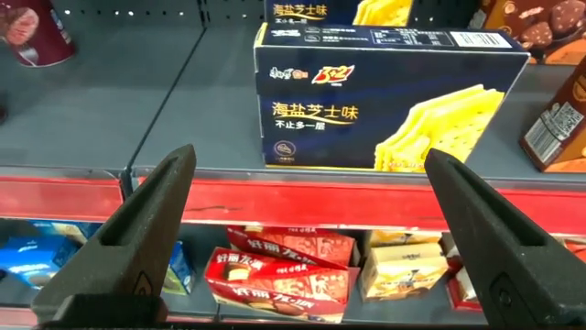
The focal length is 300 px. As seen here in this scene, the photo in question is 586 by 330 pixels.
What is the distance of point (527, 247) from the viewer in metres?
0.074

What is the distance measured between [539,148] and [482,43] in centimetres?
12.0

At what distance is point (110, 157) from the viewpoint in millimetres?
250

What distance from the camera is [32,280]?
1.680 feet

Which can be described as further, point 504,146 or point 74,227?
point 74,227

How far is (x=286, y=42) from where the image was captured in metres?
0.172

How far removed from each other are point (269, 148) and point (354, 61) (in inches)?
3.48

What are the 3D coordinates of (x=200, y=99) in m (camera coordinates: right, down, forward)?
(-0.092, -0.066, 0.305)

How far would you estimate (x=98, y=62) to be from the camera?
354mm

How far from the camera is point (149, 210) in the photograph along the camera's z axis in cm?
8.6

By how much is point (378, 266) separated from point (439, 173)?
1.277ft

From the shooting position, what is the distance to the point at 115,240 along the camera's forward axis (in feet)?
0.258

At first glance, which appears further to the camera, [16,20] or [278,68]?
[16,20]

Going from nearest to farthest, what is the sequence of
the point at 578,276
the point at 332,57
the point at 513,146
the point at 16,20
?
the point at 578,276, the point at 332,57, the point at 513,146, the point at 16,20

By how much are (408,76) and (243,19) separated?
1.037ft

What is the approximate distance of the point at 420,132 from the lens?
0.205 metres

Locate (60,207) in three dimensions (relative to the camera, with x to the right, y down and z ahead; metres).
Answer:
(-0.192, 0.036, 0.248)

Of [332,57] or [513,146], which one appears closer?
[332,57]

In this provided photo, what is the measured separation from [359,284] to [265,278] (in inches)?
7.72

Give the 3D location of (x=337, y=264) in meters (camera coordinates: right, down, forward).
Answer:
(0.075, 0.163, 0.486)

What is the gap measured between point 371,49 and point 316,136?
6.9cm

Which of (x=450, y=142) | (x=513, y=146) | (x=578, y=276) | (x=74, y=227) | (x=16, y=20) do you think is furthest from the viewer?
(x=74, y=227)

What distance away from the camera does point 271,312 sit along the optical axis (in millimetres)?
521
